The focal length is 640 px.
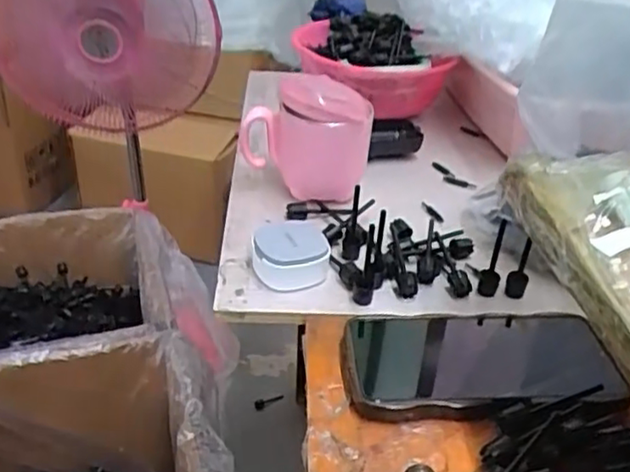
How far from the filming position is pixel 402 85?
659 mm

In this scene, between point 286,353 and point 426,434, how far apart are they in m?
1.04

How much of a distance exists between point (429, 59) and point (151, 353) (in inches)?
18.62

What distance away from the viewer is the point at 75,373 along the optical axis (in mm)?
763

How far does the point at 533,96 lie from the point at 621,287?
0.20m

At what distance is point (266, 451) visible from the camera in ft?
4.24

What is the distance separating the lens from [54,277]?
104.5 cm

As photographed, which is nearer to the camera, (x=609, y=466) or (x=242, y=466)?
(x=609, y=466)

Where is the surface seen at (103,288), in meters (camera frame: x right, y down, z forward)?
(-0.355, 0.088, 1.080)

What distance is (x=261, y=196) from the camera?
1.891ft

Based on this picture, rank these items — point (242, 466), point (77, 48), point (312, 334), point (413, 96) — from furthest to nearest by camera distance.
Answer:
point (242, 466) → point (77, 48) → point (413, 96) → point (312, 334)

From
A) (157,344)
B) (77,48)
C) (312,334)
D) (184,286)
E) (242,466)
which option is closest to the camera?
(312,334)

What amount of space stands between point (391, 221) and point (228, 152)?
3.493 feet

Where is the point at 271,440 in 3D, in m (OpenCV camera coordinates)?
(-0.088, 0.411, 1.294)

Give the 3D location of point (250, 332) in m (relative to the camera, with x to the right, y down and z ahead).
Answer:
(-0.137, 0.203, 1.356)

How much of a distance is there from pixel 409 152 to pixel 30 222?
0.67m

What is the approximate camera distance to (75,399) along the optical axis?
767 millimetres

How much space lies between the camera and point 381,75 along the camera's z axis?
0.66 meters

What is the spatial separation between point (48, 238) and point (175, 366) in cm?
41.3

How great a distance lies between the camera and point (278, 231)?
0.49 meters

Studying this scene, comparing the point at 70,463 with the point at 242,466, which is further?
the point at 242,466

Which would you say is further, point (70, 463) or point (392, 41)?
point (70, 463)

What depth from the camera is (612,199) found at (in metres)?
0.29
